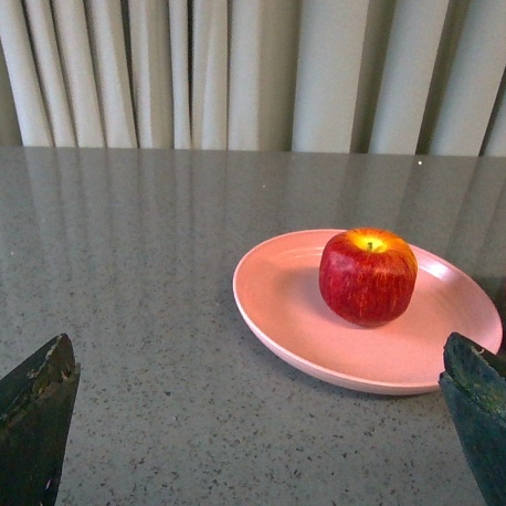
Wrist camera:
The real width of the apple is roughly 0.07 m.
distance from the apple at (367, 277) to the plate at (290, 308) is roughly 0.08 m
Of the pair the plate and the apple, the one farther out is the plate.
